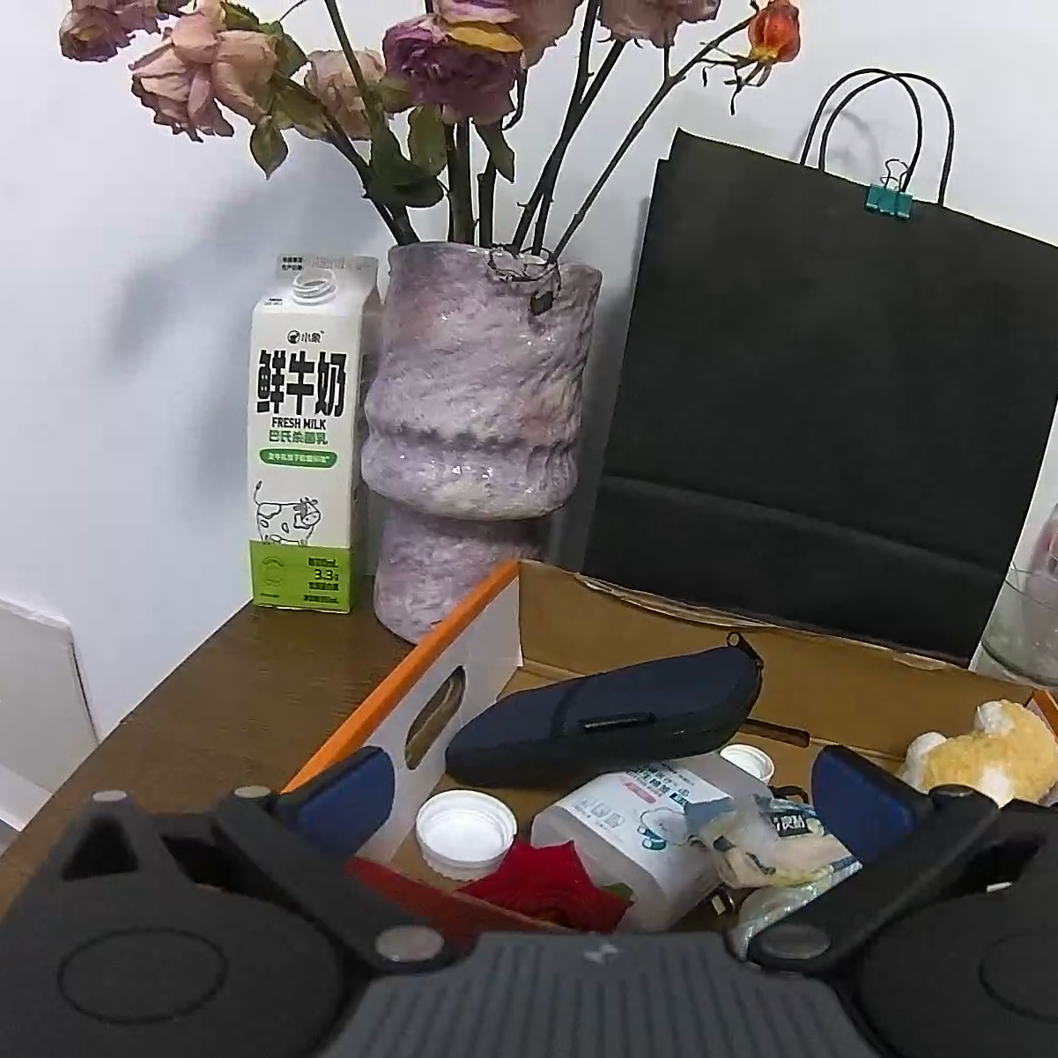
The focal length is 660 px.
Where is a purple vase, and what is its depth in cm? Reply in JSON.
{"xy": [485, 336], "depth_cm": 31.5}
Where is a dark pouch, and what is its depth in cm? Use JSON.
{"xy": [578, 729], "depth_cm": 25.4}
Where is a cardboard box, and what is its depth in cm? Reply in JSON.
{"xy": [534, 625], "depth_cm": 38.6}
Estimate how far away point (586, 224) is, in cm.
40.2
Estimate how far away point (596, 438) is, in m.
0.417
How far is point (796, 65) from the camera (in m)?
0.340
